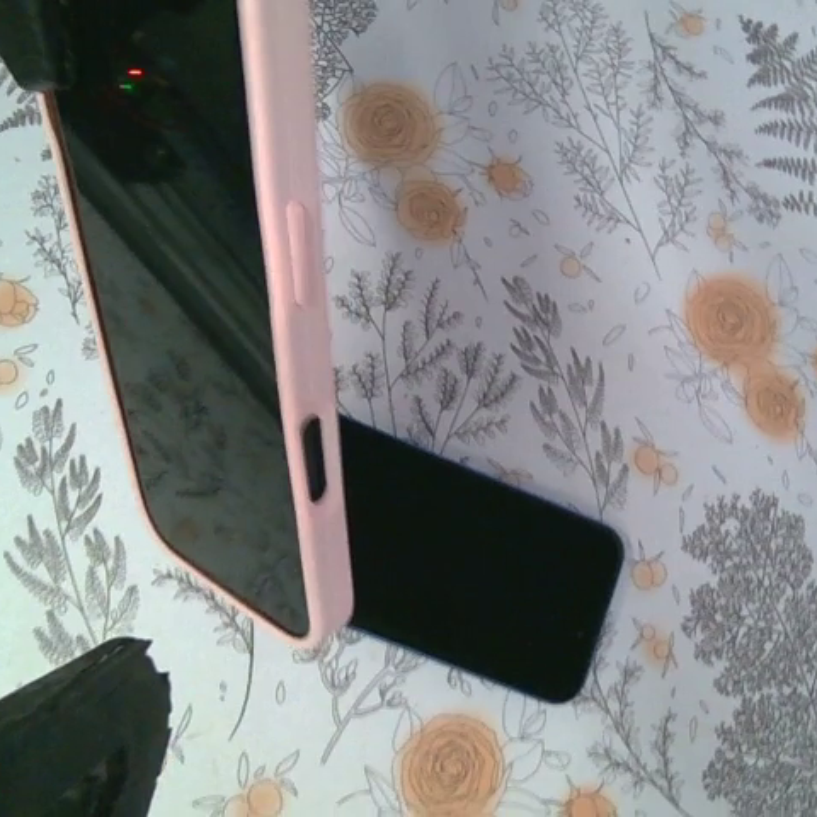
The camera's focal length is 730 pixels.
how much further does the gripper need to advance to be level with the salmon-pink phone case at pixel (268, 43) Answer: 4.7 cm
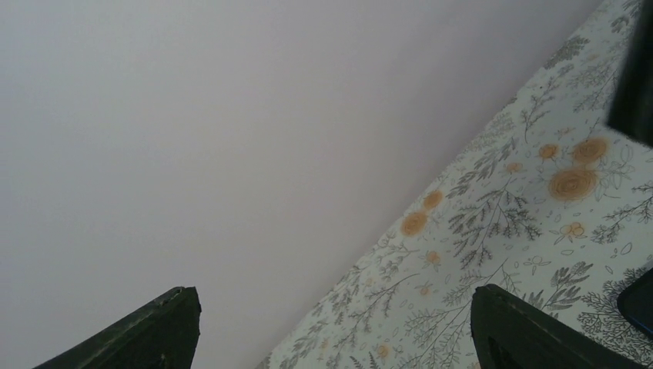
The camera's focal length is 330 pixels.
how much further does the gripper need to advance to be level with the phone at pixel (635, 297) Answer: 10.2 cm
